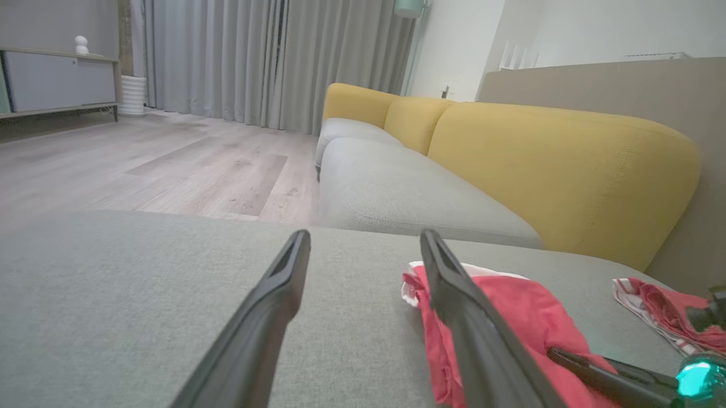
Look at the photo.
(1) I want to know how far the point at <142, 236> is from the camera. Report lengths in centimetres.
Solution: 32.6 centimetres
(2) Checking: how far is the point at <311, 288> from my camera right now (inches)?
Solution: 11.0 inches
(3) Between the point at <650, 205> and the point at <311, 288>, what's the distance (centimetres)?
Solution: 86.2 centimetres
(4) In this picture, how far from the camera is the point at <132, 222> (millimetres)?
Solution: 353 millimetres
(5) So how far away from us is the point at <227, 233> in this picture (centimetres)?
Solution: 36.6 centimetres
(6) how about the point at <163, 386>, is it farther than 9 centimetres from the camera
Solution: yes
